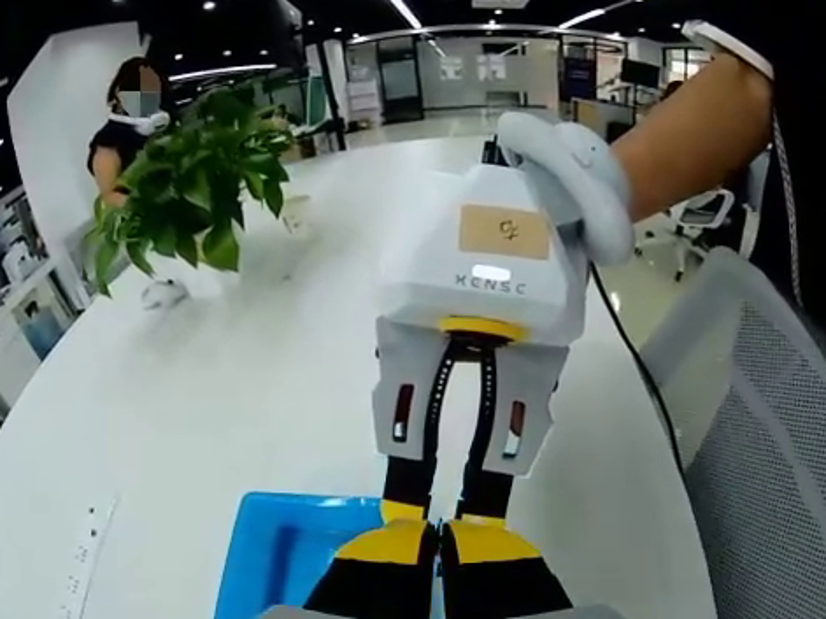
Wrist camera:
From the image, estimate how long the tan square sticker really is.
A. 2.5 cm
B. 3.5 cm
A
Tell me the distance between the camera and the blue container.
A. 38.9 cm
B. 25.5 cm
B
